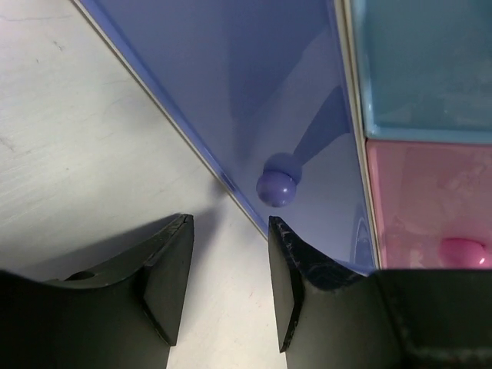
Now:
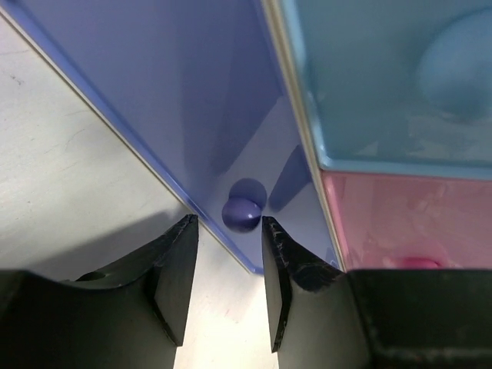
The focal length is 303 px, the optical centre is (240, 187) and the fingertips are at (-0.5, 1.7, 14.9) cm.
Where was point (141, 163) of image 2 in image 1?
[177, 133]
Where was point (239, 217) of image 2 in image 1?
[274, 191]
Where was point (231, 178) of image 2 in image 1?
[266, 150]
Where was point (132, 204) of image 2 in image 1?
[162, 181]
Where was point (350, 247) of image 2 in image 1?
[387, 226]
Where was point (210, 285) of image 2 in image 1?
[236, 265]
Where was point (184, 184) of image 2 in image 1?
[219, 157]
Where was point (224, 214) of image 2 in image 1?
[259, 188]
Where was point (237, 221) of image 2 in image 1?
[271, 196]
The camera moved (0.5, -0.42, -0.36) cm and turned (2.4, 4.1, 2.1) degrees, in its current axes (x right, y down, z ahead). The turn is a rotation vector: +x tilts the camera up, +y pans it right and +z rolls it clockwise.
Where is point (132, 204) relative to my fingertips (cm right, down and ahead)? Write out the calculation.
Same point in image 1: (162, 181)
Lens distortion: small
Corrected for the turn = (162, 181) rotated by (-2.4, -4.1, -2.1) degrees = (138, 197)
Shift in y = 197 − 204 = -7 px, too small to triangulate
Depth by eye ≈ 13.7 cm
Right of the camera = (x − centre x) × depth / focal length = (132 − 240) × 13.7 / 303 = -4.9 cm
Down from the camera = (y − centre y) × depth / focal length = (204 − 187) × 13.7 / 303 = 0.8 cm
From the fingertips = (right, down, depth) − fingertips = (-4.9, 0.8, 13.7) − (-0.5, 1.7, 14.9) = (-4.4, -0.9, -1.2) cm
Would the fingertips close on that exact spot? maybe
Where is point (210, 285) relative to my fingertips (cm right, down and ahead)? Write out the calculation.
Same point in image 1: (236, 265)
Lens distortion: small
Corrected for the turn = (236, 265) rotated by (-2.4, -4.1, -2.1) degrees = (217, 279)
Shift in x = 217 − 210 = 7 px, too small to triangulate
Depth by eye ≈ 20.1 cm
Right of the camera = (x − centre x) × depth / focal length = (210 − 240) × 20.1 / 303 = -2.0 cm
Down from the camera = (y − centre y) × depth / focal length = (285 − 187) × 20.1 / 303 = 6.5 cm
From the fingertips = (right, down, depth) − fingertips = (-2.0, 6.5, 20.1) − (-0.5, 1.7, 14.9) = (-1.5, 4.8, 5.2) cm
Would the fingertips close on that exact spot? no
